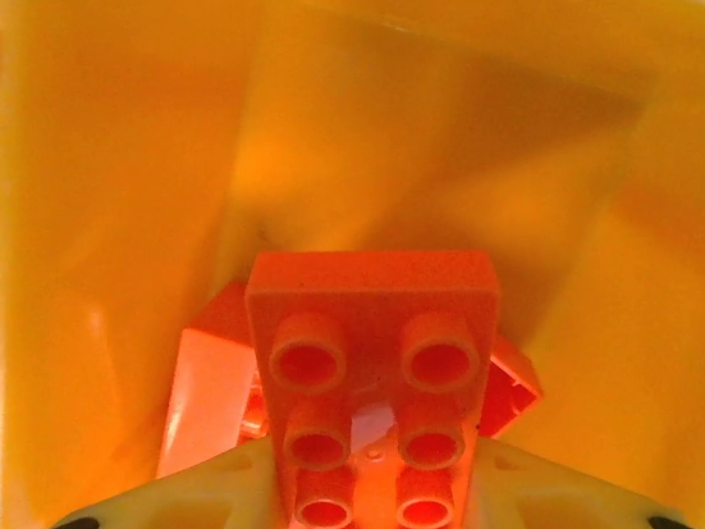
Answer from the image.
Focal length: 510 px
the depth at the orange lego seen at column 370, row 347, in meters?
Maybe 0.063 m.
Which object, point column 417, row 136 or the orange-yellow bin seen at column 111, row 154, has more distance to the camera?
Looks like point column 417, row 136.
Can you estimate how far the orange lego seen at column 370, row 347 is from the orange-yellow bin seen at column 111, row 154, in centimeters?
Roughly 5.7 cm.
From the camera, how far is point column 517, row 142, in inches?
5.0 in.
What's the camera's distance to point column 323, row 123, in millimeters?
Roughly 133 mm from the viewpoint.
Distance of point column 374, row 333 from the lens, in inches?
Estimated at 2.4 in.
